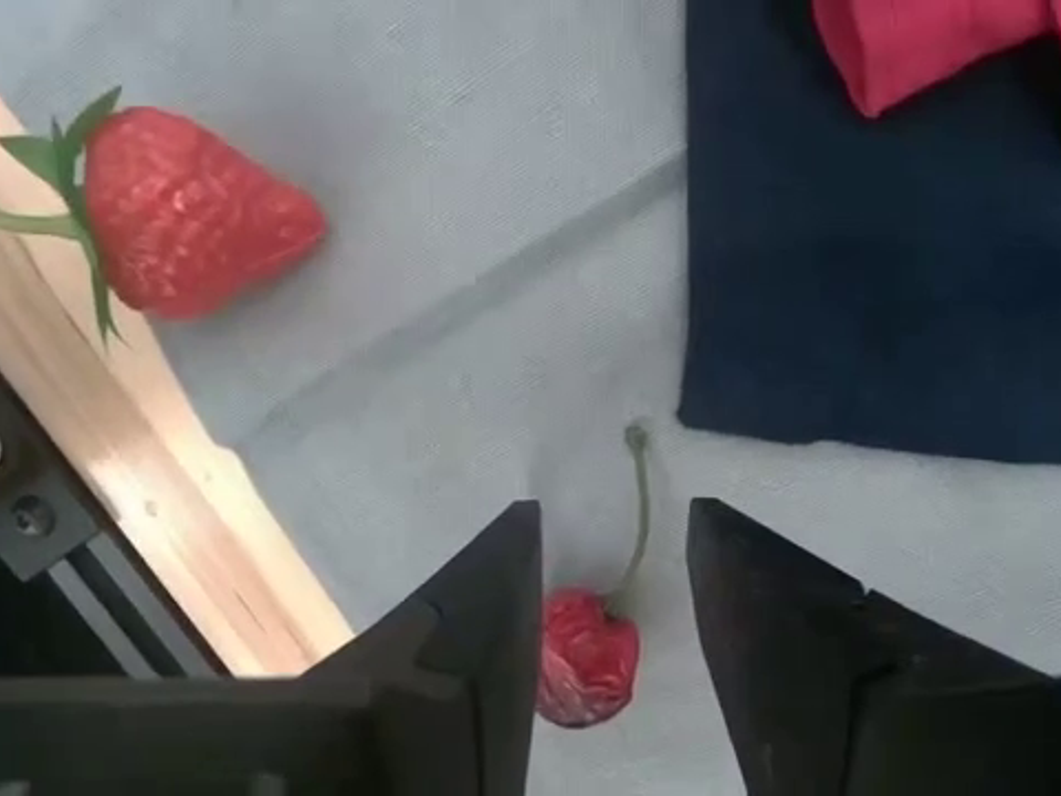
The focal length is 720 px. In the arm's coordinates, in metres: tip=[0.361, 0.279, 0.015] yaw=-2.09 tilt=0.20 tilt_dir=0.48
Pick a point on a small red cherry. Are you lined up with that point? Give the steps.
Small red cherry: at (586, 655)
Where the gripper would land: (626, 483)
Offset right in the picture ≈ -0.003 m
Offset up in the picture ≈ -0.020 m
Picture right, in the arm's axes = (cos(yaw), sin(yaw)) = (cos(-2.09), sin(-2.09)) = (-0.496, -0.868)
Picture up, in the arm's axes = (-sin(yaw), cos(yaw)) = (0.868, -0.496)
Move = offset right · picture right + offset up · picture up = -0.003 · (-0.496, -0.868) + (-0.020) · (0.868, -0.496) = (-0.016, 0.013) m
Goal = tip + move = (0.361, 0.279) + (-0.016, 0.013) = (0.345, 0.292) m
Distance to move = √((-0.016)² + 0.013²) = 0.021 m
Lined up (within 0.02 m)? 0.021 ≥ 0.02, so no
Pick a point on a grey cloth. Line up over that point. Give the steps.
Grey cloth: at (458, 332)
Where the gripper would land: (626, 483)
Offset right in the picture ≈ -0.030 m
Offset up in the picture ≈ 0.026 m
Picture right, in the arm's axes = (cos(yaw), sin(yaw)) = (cos(-2.09), sin(-2.09)) = (-0.496, -0.868)
Picture up, in the arm's axes = (-sin(yaw), cos(yaw)) = (0.868, -0.496)
Move = offset right · picture right + offset up · picture up = -0.030 · (-0.496, -0.868) + 0.026 · (0.868, -0.496) = (0.037, 0.013) m
Goal = tip + move = (0.361, 0.279) + (0.037, 0.013) = (0.398, 0.292) m
Distance to move = √(0.037² + 0.013²) = 0.039 m
Already lined up (within 0.02 m)? 0.039 ≥ 0.02, so no
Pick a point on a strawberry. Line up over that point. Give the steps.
Strawberry: at (171, 208)
Where the gripper would land: (626, 483)
Offset right in the picture ≈ -0.066 m
Offset up in the picture ≈ 0.047 m
Picture right, in the arm's axes = (cos(yaw), sin(yaw)) = (cos(-2.09), sin(-2.09)) = (-0.496, -0.868)
Picture up, in the arm's axes = (-sin(yaw), cos(yaw)) = (0.868, -0.496)
Move = offset right · picture right + offset up · picture up = -0.066 · (-0.496, -0.868) + 0.047 · (0.868, -0.496) = (0.074, 0.034) m
Goal = tip + move = (0.361, 0.279) + (0.074, 0.034) = (0.435, 0.313) m
Distance to move = √(0.074² + 0.034²) = 0.081 m
Already lined up (within 0.02 m)? 0.081 ≥ 0.02, so no
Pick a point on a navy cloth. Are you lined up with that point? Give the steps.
Navy cloth: at (925, 288)
Where the gripper would land: (626, 483)
Offset right in the picture ≈ 0.046 m
Offset up in the picture ≈ 0.035 m
Picture right, in the arm's axes = (cos(yaw), sin(yaw)) = (cos(-2.09), sin(-2.09)) = (-0.496, -0.868)
Picture up, in the arm's axes = (-sin(yaw), cos(yaw)) = (0.868, -0.496)
Move = offset right · picture right + offset up · picture up = 0.046 · (-0.496, -0.868) + 0.035 · (0.868, -0.496) = (0.008, -0.057) m
Goal = tip + move = (0.361, 0.279) + (0.008, -0.057) = (0.369, 0.222) m
Distance to move = √(0.008² + (-0.057)²) = 0.058 m
Lined up (within 0.02 m)? 0.058 ≥ 0.02, so no
